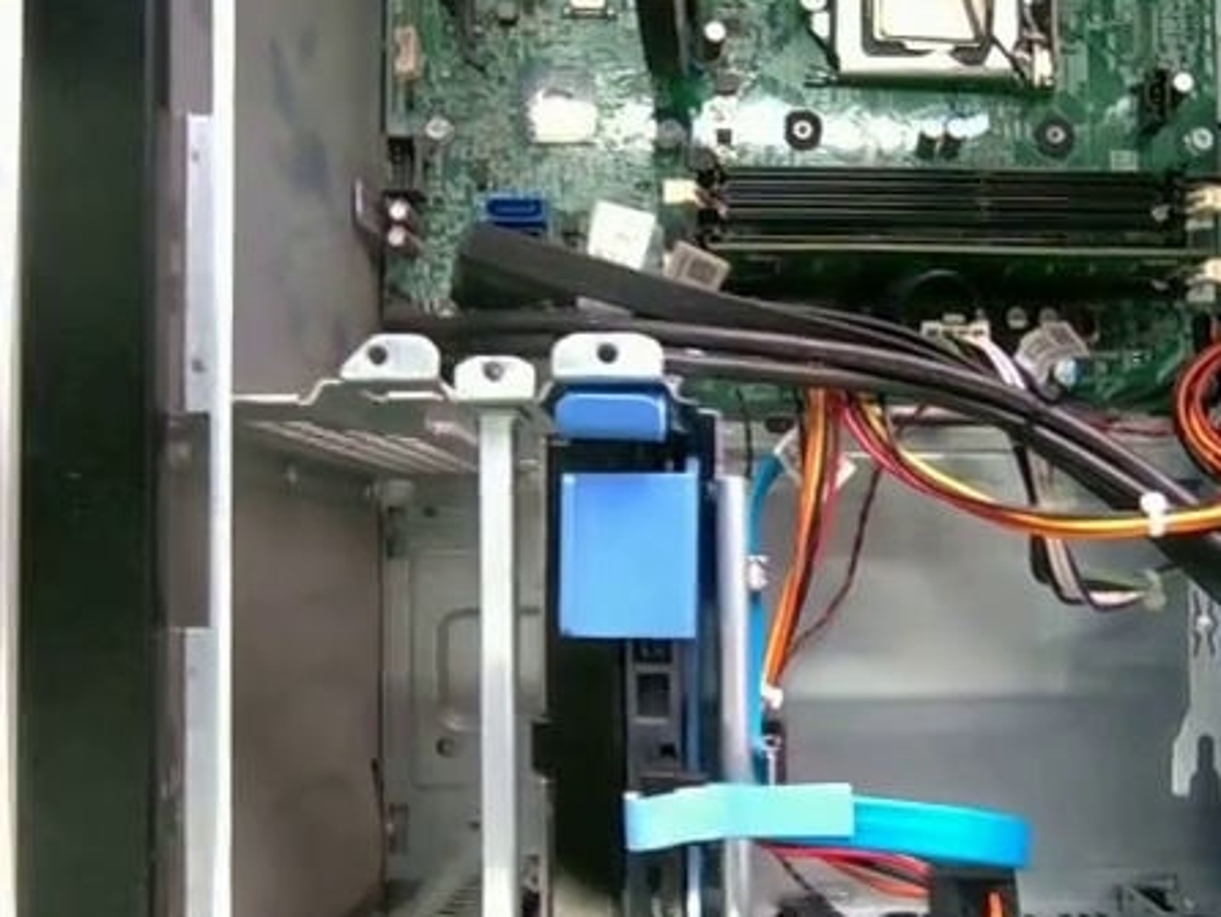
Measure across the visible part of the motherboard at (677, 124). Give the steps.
Actual size ≈ 24.4 cm
Edges: (387, 124), (1216, 124)
Size in the image = 1216 - 387 = 829 px
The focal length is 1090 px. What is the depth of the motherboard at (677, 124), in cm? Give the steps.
Distance = focal length × actual size / size in the image = 1090 × 24.4 / 829 = 32.1 cm
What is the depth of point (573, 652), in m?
0.17
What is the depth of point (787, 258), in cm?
28.5
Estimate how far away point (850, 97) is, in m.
0.32
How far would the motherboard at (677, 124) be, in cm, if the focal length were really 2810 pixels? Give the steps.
Distance = focal length × actual size / size in the image = 2810 × 24.4 / 829 = 82.7 cm
